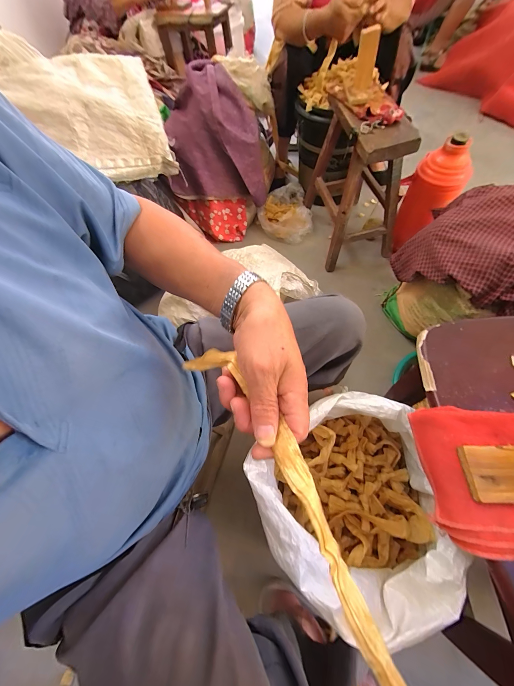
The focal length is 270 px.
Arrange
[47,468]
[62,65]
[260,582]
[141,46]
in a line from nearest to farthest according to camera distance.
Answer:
[47,468] → [260,582] → [62,65] → [141,46]

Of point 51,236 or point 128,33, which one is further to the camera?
point 128,33

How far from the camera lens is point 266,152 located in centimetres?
117.1

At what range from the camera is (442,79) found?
1655mm

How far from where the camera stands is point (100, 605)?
0.29 meters

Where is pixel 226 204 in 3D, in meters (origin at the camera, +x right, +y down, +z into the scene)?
(-0.125, -0.568, 1.096)

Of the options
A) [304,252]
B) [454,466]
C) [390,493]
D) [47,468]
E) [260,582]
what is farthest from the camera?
[304,252]

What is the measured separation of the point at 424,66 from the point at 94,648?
286.2 cm

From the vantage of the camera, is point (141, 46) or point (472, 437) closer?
point (472, 437)

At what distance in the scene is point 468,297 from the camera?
58.6cm

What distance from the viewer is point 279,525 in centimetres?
37.9

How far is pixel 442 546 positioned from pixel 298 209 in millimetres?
1120

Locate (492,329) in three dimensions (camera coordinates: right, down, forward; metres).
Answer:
(0.366, -0.020, 0.414)

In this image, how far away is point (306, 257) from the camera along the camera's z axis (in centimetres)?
113.8

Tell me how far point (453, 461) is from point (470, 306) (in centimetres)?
42.4

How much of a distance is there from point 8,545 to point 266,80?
1375 millimetres

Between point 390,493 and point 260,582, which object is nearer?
point 390,493

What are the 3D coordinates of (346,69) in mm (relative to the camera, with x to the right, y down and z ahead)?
(309, -947, 922)

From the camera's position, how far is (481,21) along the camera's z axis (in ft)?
4.96

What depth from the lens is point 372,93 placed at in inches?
30.61

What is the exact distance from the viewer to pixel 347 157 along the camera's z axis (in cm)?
103.5

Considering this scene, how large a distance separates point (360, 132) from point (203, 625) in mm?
1034

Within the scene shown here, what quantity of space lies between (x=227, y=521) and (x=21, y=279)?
2.312 feet
